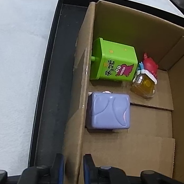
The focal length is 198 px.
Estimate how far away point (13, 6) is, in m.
0.309
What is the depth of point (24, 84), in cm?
25.9
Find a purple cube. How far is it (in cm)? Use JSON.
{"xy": [108, 111], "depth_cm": 20.6}
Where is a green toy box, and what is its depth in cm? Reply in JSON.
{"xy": [113, 59], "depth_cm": 22.1}
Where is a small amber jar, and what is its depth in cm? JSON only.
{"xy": [144, 86], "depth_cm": 24.5}
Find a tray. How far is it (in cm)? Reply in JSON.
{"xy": [47, 94], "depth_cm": 25.7}
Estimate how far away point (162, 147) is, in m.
0.239
